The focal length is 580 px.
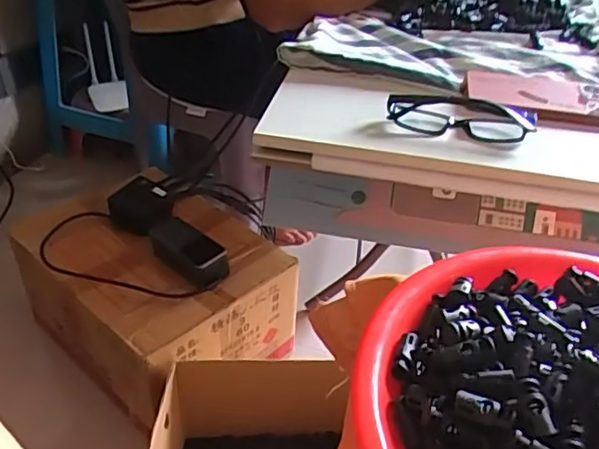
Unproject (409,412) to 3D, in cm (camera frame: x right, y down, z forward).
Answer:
(5.6, 9.6, 29.6)

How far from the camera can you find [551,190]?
1.663ft

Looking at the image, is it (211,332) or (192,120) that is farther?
(192,120)

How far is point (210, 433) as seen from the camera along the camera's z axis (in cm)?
83.4

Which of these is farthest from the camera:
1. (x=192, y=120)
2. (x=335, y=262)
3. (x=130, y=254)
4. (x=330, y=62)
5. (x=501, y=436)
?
(x=335, y=262)

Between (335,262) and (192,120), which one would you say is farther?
(335,262)

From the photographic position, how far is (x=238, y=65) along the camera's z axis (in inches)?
35.62

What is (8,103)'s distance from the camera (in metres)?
1.295

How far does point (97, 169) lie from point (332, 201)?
3.025 feet

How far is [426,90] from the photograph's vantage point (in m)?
0.628

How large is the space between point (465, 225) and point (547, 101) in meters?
0.151

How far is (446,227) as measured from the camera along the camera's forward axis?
62.7 centimetres

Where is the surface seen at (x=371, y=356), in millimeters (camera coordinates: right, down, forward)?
(39, 72, 317)

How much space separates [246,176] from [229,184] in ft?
0.120

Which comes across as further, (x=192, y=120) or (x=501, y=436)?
(x=192, y=120)

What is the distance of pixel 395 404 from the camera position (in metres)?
0.302

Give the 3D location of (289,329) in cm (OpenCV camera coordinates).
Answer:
(-1.6, 17.1, 94.5)

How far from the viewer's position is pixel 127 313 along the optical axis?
0.782 m

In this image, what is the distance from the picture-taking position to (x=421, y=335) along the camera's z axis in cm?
33.7

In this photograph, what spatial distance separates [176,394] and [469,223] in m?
0.442

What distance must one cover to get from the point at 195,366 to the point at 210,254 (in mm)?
153

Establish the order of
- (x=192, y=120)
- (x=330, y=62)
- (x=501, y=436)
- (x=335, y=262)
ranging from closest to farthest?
1. (x=501, y=436)
2. (x=330, y=62)
3. (x=192, y=120)
4. (x=335, y=262)

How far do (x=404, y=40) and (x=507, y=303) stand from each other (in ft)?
1.515
